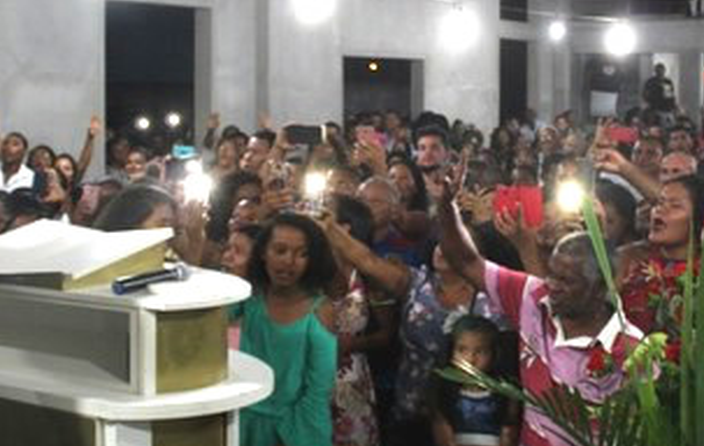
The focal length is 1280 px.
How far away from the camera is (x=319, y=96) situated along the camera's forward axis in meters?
12.9

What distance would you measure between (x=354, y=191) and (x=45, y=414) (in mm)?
2885

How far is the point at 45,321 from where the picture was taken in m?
3.22

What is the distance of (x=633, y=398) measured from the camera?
6.20 ft

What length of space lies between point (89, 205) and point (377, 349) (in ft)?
10.2

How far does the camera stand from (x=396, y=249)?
221 inches

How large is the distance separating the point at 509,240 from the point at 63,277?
2441mm

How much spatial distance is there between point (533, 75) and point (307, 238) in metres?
14.7

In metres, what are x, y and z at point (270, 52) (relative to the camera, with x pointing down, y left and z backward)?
(-1.62, 0.77, -12.06)

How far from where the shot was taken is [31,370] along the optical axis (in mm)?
3065

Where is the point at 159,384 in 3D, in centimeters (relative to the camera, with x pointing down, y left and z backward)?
(36, 43, -288)

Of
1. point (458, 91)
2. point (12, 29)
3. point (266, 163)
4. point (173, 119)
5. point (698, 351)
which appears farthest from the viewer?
point (458, 91)

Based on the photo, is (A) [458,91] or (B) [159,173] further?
(A) [458,91]

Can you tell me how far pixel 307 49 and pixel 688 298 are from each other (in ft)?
36.0

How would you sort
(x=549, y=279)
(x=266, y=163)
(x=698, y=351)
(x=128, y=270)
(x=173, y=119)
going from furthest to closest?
(x=173, y=119) > (x=266, y=163) > (x=549, y=279) > (x=128, y=270) > (x=698, y=351)

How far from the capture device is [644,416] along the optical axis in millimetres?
1845

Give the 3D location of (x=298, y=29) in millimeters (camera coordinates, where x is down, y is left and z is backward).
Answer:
(-1903, 524, -12458)

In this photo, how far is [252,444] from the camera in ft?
12.3

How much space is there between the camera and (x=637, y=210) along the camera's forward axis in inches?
214

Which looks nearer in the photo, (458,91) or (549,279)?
(549,279)

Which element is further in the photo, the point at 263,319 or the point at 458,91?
the point at 458,91

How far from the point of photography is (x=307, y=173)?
6.78 metres

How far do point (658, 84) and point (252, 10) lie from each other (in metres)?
7.00
